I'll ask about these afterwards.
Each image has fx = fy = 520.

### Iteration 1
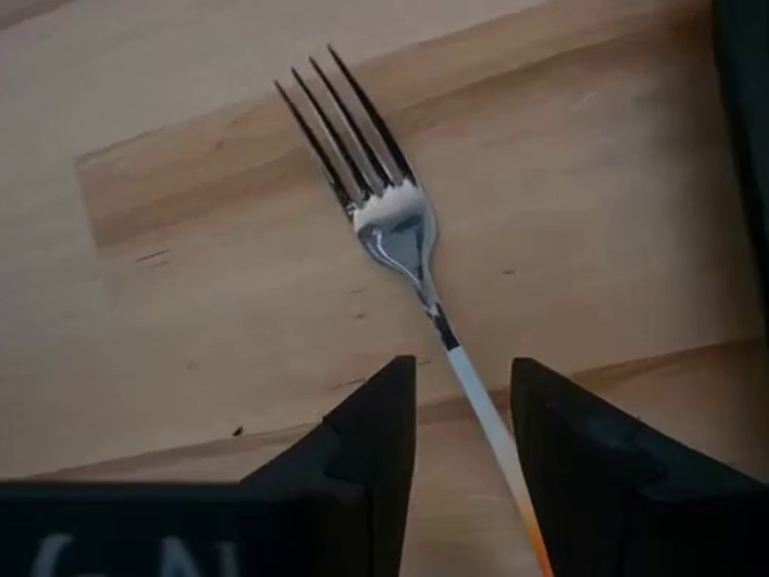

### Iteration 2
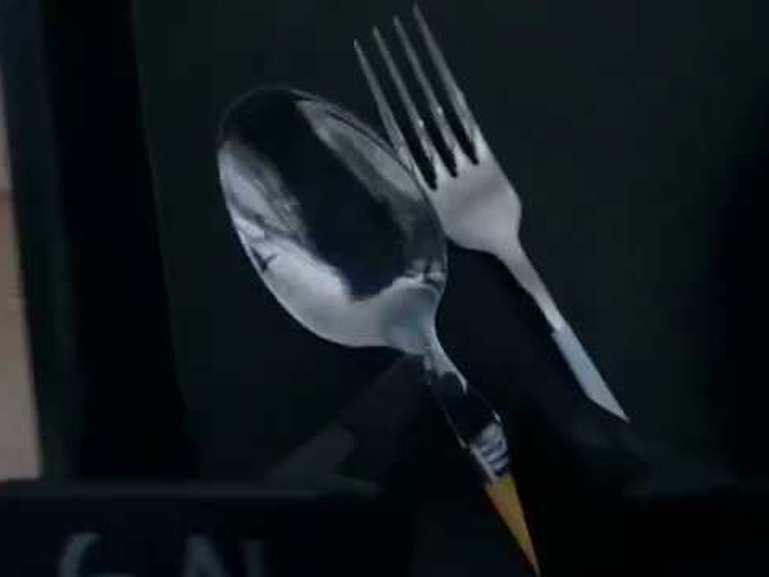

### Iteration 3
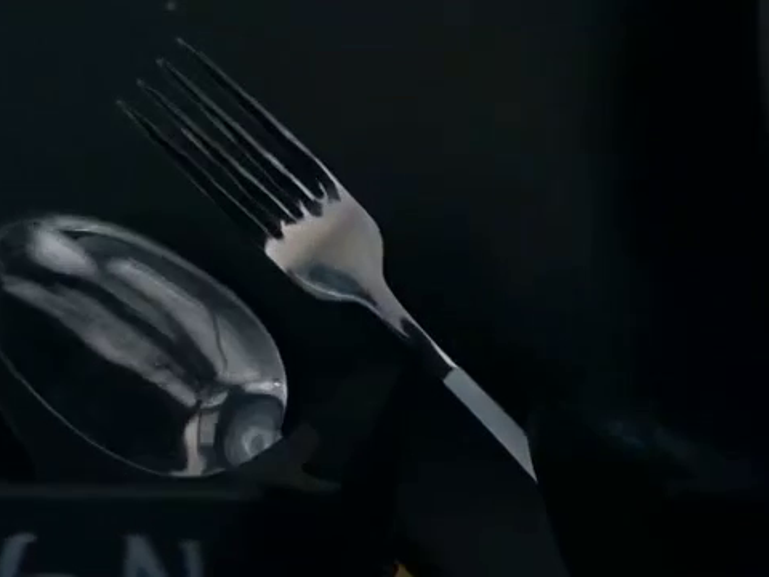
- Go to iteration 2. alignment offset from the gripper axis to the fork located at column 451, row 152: 0.4cm to the left; 4.5cm up
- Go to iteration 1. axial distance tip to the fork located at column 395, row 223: 3.6cm
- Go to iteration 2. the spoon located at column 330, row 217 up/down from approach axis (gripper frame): 3.3cm up
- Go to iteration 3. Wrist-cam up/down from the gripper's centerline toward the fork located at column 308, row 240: up
